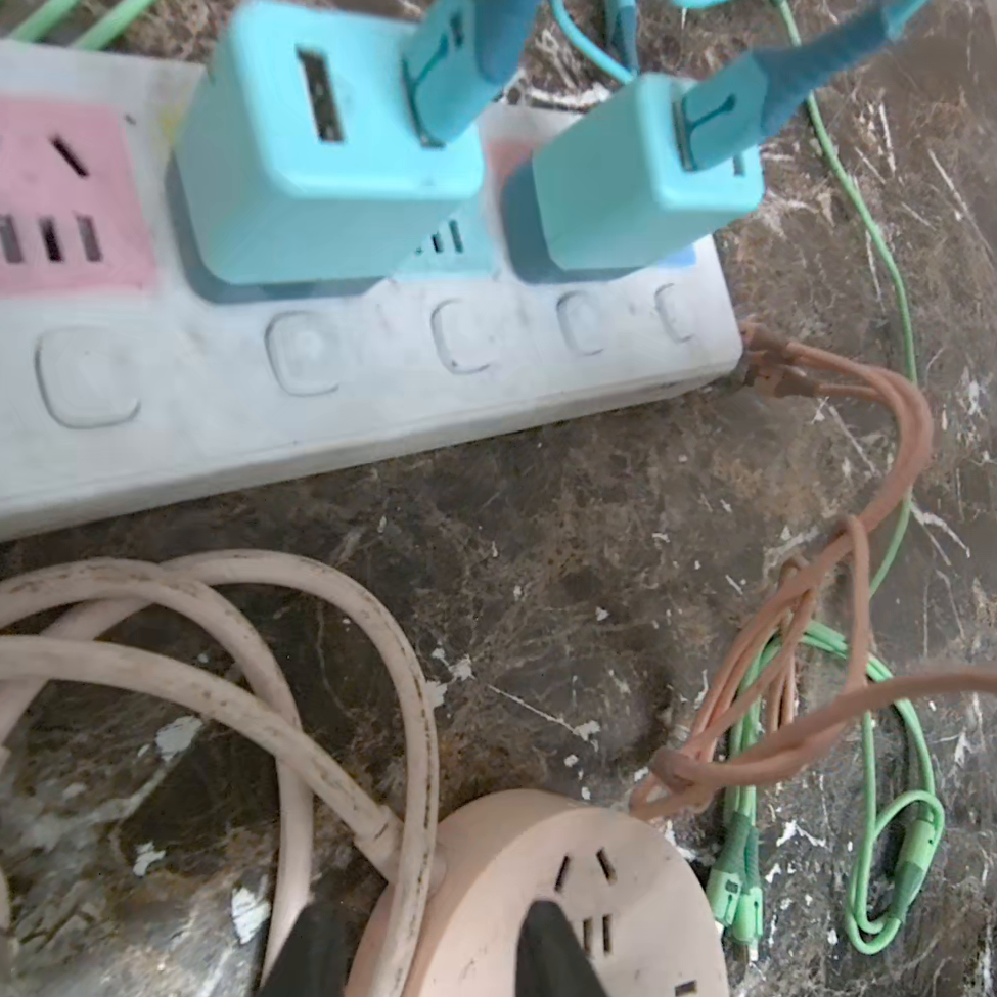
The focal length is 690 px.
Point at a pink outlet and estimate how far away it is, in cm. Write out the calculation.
Position in the image: (24, 167)
Edges: (23, 99), (33, 294)
Apparent size = √((33 − 23)² + (294 − 99)²) = 195 px
Physical size ≈ 3.3 cm
Distance from the camera = focal length × physical size ÷ apparent size = 690 × 3.3 ÷ 195 = 11.7 cm
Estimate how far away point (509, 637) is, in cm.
19.7
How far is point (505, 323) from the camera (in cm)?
17.2
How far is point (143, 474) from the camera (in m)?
0.122
